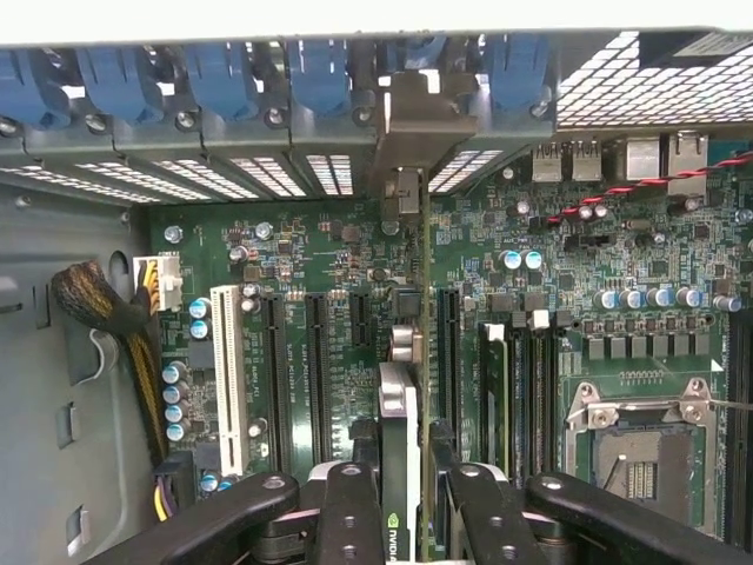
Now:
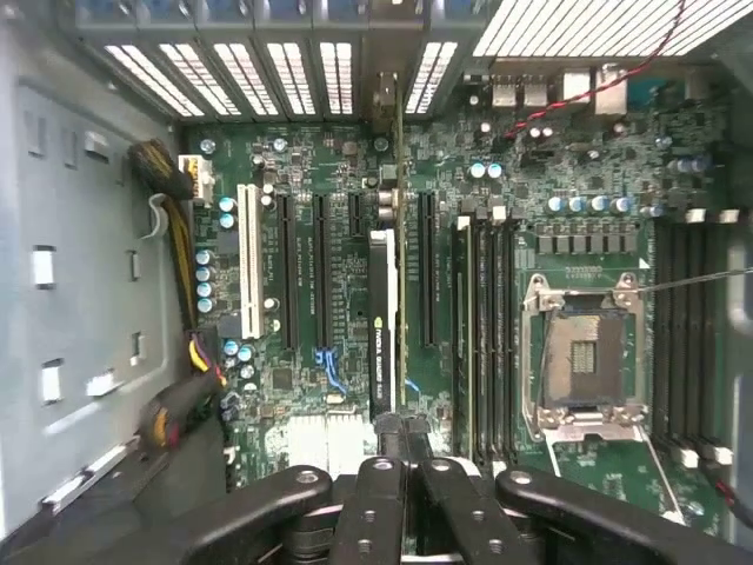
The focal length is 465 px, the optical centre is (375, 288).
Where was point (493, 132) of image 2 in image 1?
[531, 210]
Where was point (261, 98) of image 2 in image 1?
[233, 188]
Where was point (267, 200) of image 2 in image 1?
[249, 304]
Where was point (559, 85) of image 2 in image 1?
[619, 153]
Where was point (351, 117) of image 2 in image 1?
[352, 196]
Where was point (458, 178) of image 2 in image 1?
[487, 267]
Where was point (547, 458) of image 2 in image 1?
out of view
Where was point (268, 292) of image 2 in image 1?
[253, 410]
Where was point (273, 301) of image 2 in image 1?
[259, 426]
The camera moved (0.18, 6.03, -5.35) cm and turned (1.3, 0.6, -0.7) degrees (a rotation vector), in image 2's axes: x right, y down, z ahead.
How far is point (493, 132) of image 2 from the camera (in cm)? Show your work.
In image 1: (531, 210)
Lens distortion: small
With the camera's turn undone = (531, 210) rotated by (-1.3, -0.6, 0.7) degrees = (526, 223)
Shift in y = 223 - 132 = 91 px
Pixels from centre = 223 - 288 = -65 px
Depth = (focal length * move down - pixels from centre * move ahead) / shift = (465 * 6.03 - (-65) * (-5.35)) / 91 = (2803.95 - 347.75) / 91 = 2456.2 / 91 = 27.0 cm
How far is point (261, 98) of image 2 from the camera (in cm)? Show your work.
In image 1: (233, 188)
Lens distortion: small
With the camera's turn undone = (233, 188) rotated by (-1.3, -0.6, 0.7) degrees = (230, 197)
Shift in y = 197 - 98 = 99 px
Pixels from centre = 197 - 288 = -91 px
Depth = (focal length * move down - pixels from centre * move ahead) / shift = (465 * 6.03 - (-91) * (-5.35)) / 99 = (2803.95 - 486.85) / 99 = 2317.1 / 99 = 23.4 cm
